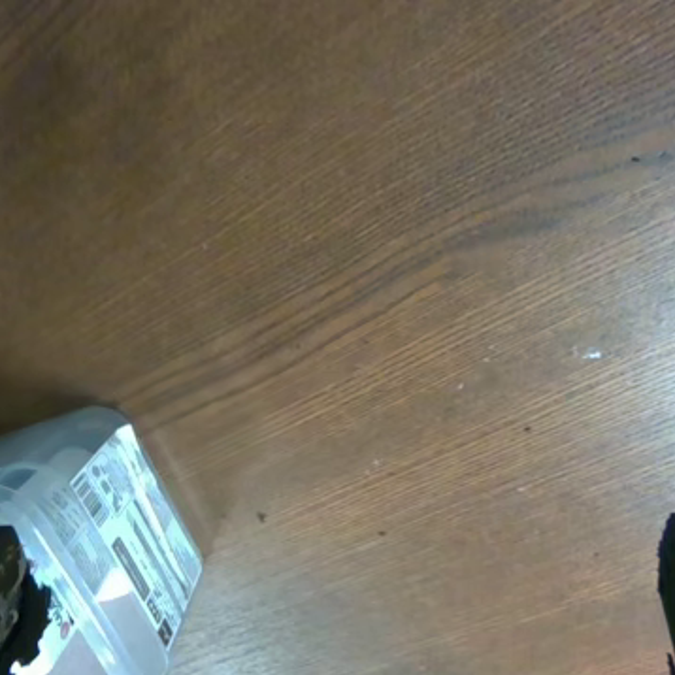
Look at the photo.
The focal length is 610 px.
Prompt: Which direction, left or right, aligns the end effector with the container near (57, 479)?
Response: Left, judging by the image.

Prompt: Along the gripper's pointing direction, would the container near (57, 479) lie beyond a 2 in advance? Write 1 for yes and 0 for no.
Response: 1

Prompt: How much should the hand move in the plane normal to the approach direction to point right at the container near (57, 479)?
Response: It's 4.0 in left and 3.0 in down in the gripper's frame.

